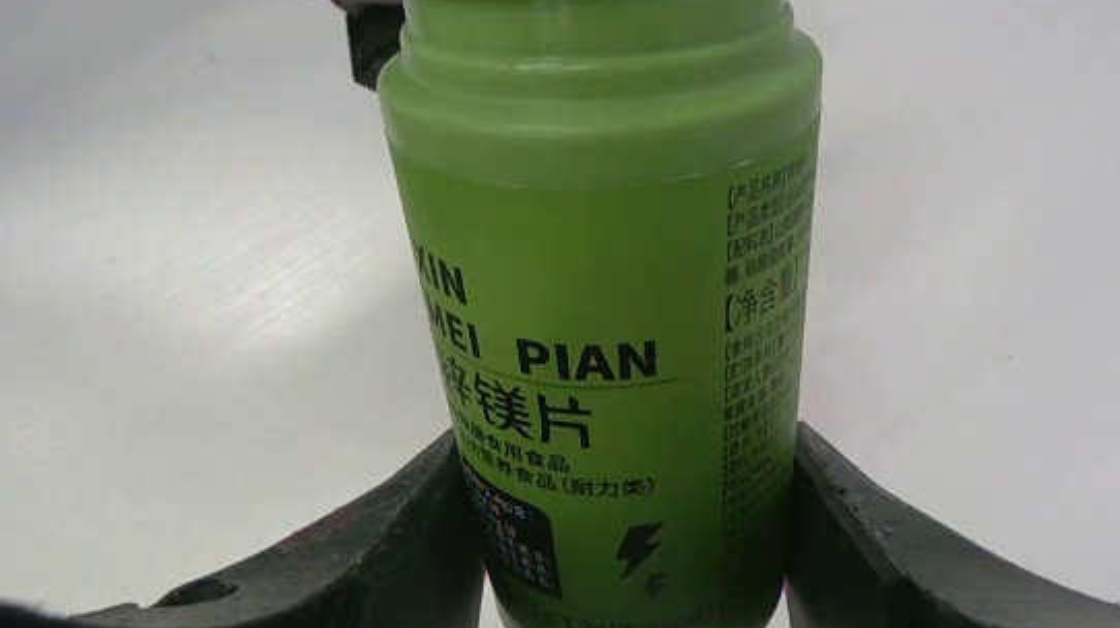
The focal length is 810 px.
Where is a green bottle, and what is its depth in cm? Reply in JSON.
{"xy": [604, 79], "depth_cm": 7.2}
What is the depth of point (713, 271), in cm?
8.4
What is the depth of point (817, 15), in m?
0.471
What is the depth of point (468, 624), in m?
0.119
